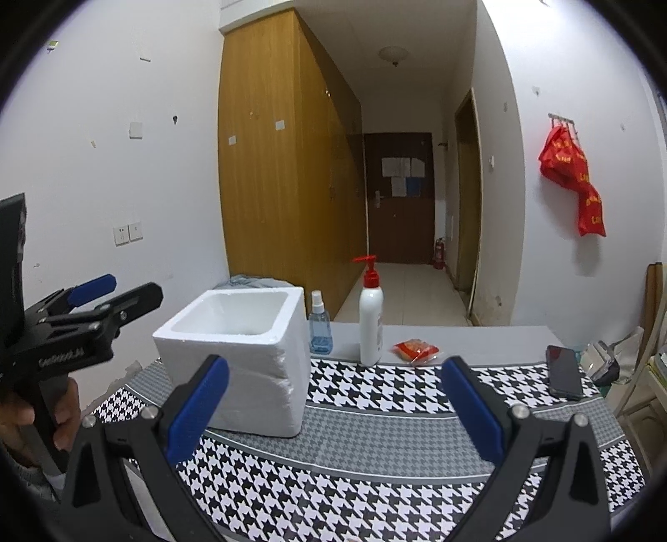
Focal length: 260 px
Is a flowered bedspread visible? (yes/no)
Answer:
No.
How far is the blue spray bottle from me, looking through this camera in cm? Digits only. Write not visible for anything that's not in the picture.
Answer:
49.3
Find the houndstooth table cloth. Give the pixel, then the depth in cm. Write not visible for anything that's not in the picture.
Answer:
(375, 437), 29.7 centimetres
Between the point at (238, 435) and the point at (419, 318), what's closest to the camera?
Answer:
point at (238, 435)
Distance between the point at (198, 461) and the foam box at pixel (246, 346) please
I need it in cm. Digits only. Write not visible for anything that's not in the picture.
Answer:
19.7
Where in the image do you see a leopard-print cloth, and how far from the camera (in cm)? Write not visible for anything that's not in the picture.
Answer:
not visible
